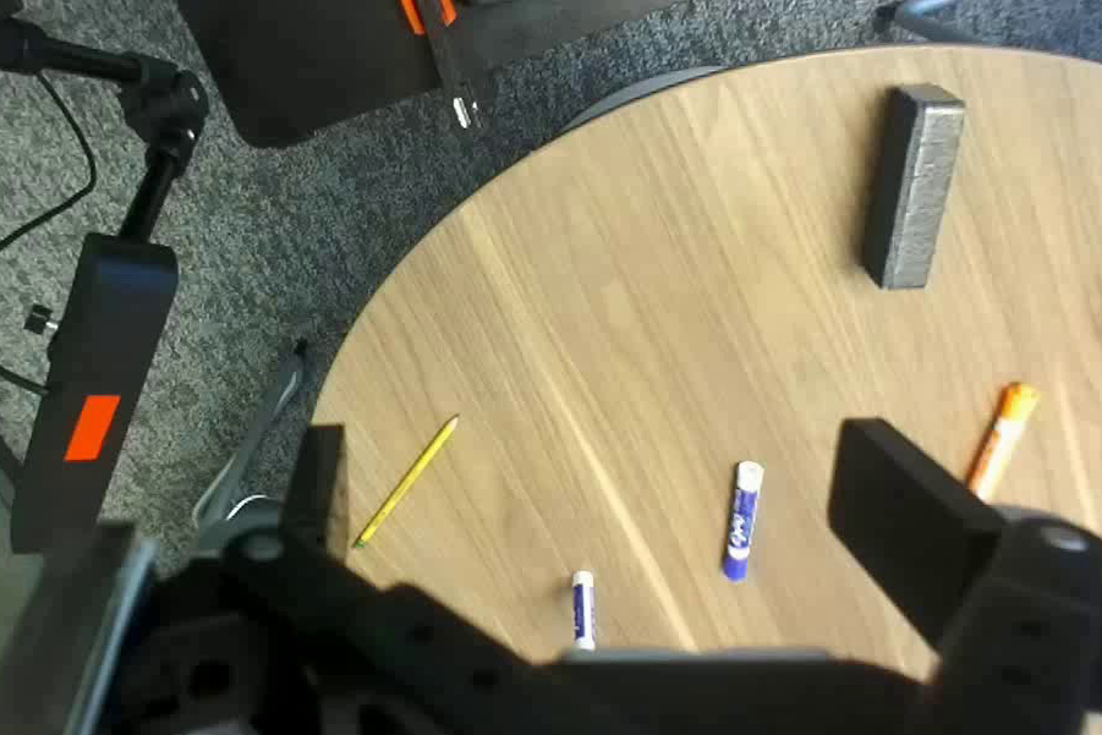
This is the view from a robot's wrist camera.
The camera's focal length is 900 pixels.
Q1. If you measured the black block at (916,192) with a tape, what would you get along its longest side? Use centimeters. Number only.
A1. 13.7

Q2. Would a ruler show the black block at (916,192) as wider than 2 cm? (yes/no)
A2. Yes.

